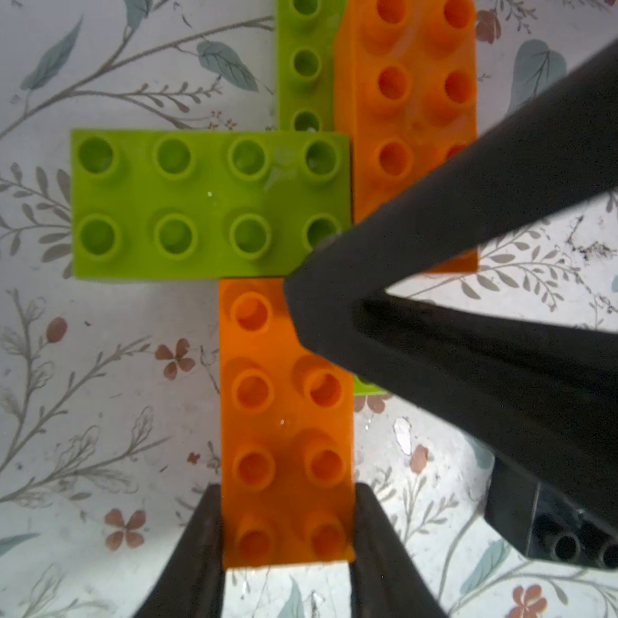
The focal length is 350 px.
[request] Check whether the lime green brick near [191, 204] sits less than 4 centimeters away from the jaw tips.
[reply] Nope.
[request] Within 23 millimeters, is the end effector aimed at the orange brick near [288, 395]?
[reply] Nope.
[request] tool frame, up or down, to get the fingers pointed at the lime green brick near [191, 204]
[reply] Up.
